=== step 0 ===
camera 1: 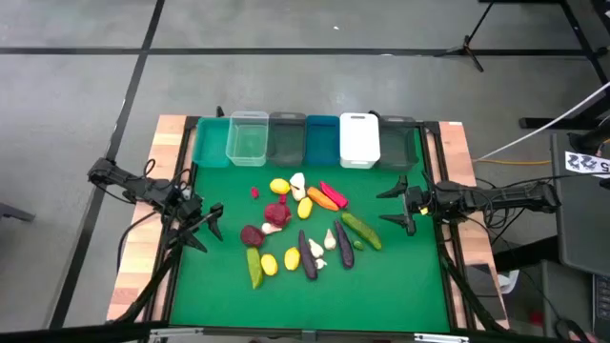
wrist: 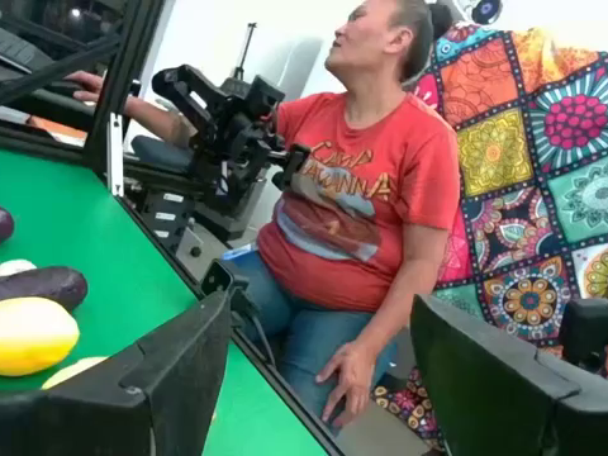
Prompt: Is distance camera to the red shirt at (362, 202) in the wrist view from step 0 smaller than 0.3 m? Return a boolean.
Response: False

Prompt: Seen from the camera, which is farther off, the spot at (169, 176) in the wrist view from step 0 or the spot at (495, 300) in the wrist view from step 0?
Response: The spot at (495, 300) in the wrist view from step 0, by depth.

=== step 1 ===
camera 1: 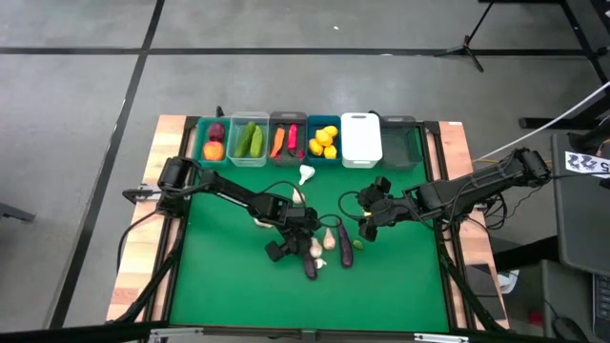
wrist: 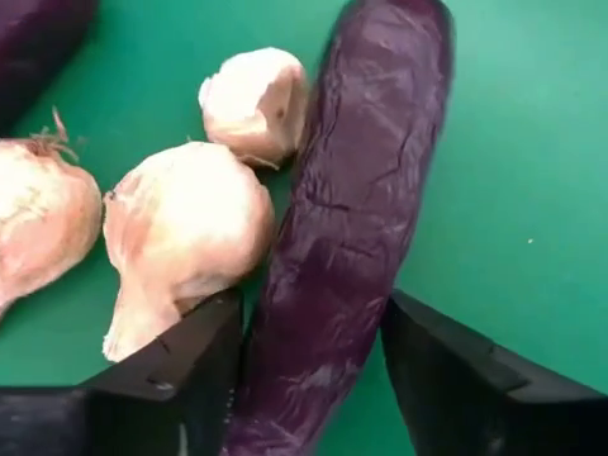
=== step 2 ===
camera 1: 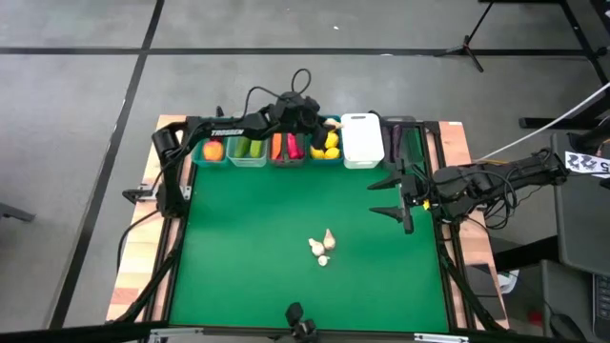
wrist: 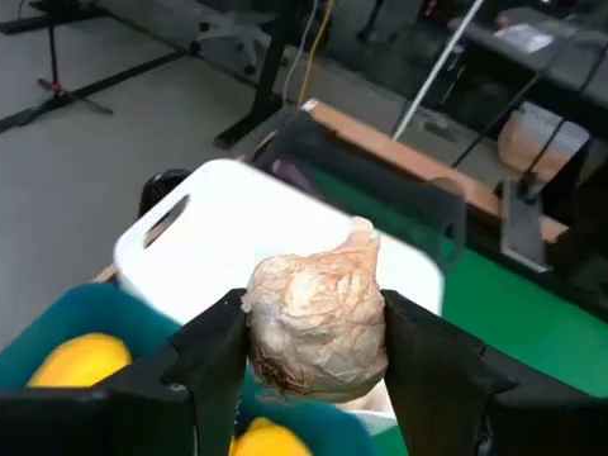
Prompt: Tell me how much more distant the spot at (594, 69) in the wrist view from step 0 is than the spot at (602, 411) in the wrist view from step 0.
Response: 1.45 m more distance.

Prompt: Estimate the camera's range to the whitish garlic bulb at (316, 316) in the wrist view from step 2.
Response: Maybe 0.09 m.

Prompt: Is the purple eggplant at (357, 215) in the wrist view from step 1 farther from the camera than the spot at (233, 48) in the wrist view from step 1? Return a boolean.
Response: False

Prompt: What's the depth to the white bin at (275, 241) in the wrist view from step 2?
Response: The white bin at (275, 241) in the wrist view from step 2 sits about 0.34 m away.

